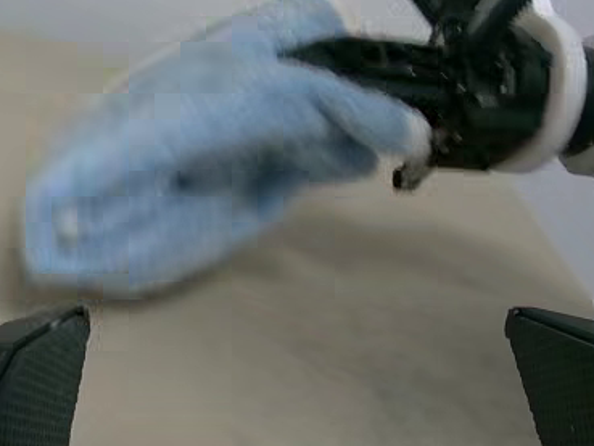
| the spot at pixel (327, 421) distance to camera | 221mm |
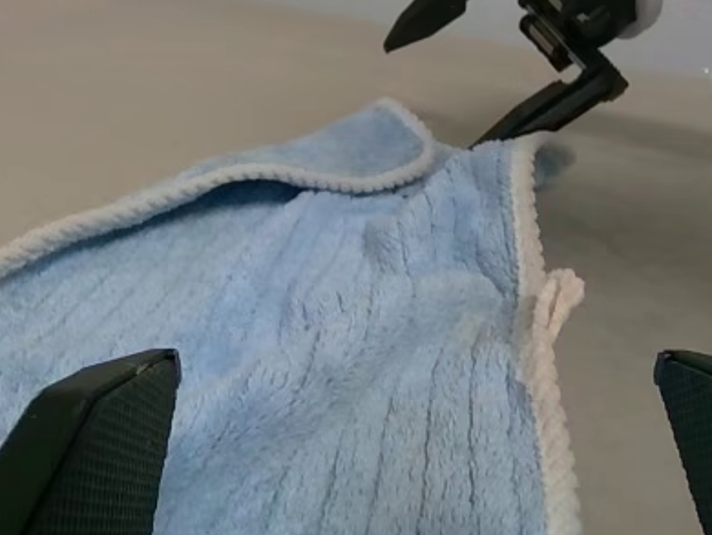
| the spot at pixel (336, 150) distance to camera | 374mm |
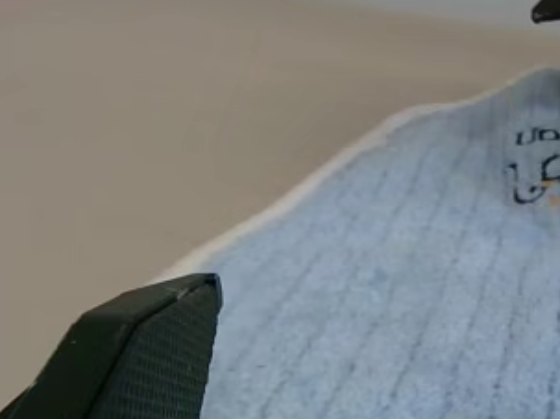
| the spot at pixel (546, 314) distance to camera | 198mm |
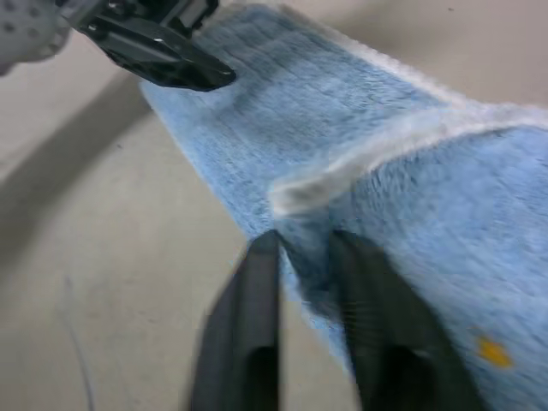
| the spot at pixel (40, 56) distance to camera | 192mm |
